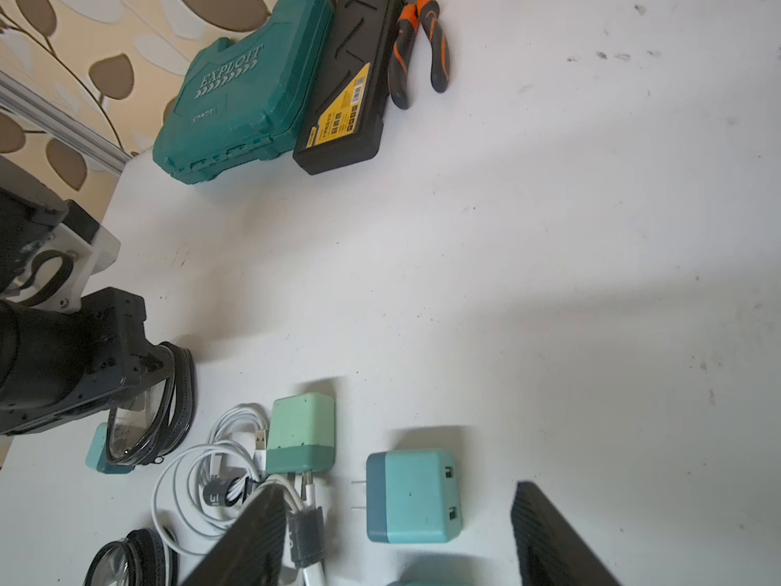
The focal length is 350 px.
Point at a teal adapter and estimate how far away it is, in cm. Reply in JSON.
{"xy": [412, 478], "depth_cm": 18.3}
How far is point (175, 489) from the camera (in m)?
0.308
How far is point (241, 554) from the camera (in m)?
0.071
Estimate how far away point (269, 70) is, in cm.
37.6
